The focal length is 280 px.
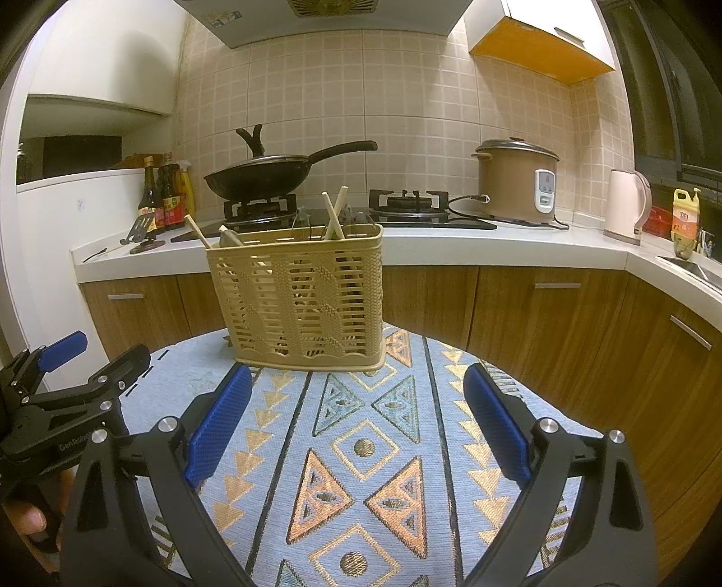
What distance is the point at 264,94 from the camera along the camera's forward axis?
812 mm

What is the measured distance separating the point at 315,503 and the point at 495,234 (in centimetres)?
50.9

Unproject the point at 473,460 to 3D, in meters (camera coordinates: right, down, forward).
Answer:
(0.089, 0.131, 0.177)

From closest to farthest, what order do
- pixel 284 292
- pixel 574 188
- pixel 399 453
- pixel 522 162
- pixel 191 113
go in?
pixel 399 453, pixel 284 292, pixel 522 162, pixel 191 113, pixel 574 188

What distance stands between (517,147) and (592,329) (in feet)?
1.722

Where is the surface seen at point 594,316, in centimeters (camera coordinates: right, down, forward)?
(60.2, 5.7, 52.1)

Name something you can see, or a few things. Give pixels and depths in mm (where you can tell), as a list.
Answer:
- kettle (627,206)
- rice cooker (519,179): 620 mm

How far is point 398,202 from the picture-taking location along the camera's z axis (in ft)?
2.282

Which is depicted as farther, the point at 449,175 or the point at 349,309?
the point at 449,175

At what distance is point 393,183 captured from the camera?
0.960 metres

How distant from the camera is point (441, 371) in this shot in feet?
0.927

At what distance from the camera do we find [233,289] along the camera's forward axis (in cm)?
27.4

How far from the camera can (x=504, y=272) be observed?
47.7 centimetres

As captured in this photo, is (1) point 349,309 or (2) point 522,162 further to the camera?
(2) point 522,162

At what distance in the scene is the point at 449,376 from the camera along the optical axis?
27.4 centimetres

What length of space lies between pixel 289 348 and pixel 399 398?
0.418 ft

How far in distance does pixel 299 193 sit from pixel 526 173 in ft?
2.532

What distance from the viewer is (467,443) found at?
19.3 centimetres
